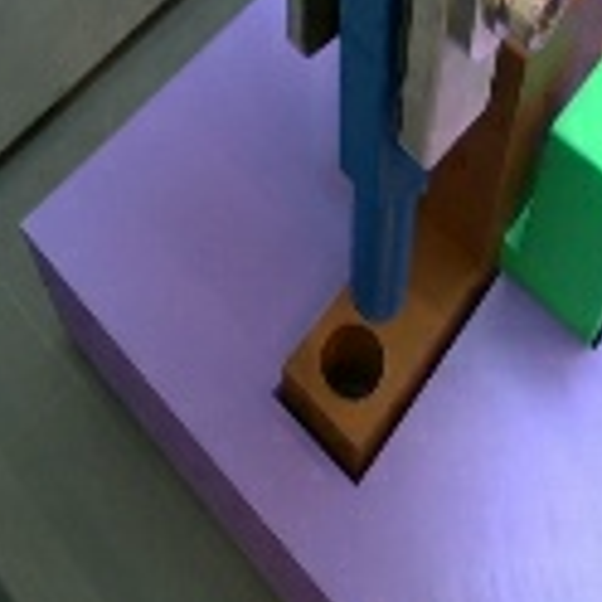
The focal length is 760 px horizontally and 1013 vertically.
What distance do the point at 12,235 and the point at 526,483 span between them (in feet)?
0.75

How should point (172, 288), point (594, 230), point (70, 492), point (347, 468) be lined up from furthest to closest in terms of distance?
point (70, 492) → point (172, 288) → point (347, 468) → point (594, 230)

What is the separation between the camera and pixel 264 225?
0.26 metres

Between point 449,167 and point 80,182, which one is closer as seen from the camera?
point 449,167

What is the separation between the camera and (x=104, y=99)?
0.36 metres

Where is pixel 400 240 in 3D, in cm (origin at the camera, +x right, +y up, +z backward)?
(2.4, 1.1, -18.2)

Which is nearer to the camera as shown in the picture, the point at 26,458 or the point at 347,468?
the point at 347,468

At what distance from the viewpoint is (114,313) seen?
0.25m

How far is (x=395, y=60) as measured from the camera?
0.14 meters

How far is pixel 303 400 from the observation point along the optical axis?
23.0 cm

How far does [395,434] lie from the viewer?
0.750 feet

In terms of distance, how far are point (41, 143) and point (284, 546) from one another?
0.672 feet

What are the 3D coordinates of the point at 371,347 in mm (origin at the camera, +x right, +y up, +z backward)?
(22, -10, -236)

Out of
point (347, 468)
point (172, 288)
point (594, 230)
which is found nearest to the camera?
point (594, 230)

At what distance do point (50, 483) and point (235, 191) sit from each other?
10.5 cm

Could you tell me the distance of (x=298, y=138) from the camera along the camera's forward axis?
27.6 centimetres

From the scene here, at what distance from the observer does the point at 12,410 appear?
0.30m

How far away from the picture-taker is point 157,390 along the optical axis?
23.8 centimetres

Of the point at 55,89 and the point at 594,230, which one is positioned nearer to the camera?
the point at 594,230

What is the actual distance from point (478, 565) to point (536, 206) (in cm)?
7.9

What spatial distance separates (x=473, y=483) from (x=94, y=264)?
5.23 inches

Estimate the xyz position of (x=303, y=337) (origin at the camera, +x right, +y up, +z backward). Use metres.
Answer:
(0.001, -0.008, -0.243)

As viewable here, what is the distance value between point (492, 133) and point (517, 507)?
0.08 meters
